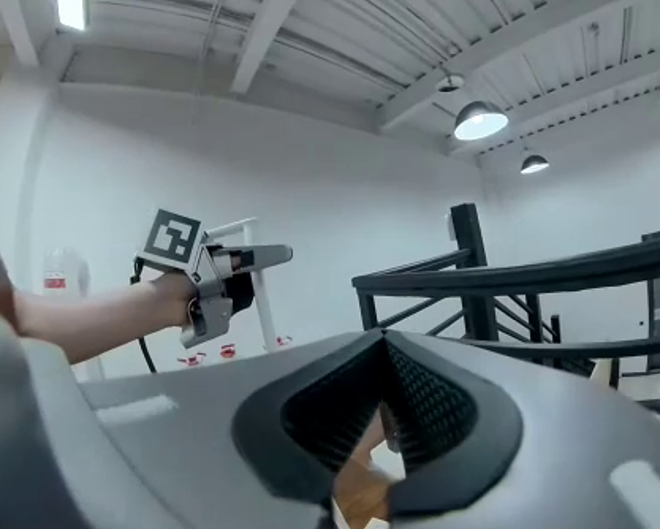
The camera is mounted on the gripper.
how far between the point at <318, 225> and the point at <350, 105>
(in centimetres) About 166.0 centimetres apart.
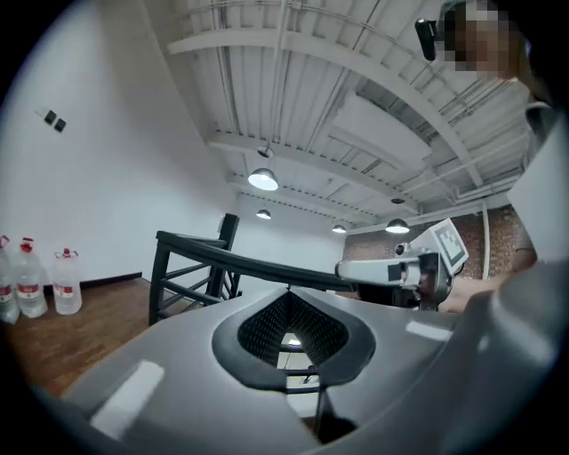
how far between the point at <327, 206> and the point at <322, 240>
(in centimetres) About 209.1 centimetres apart.
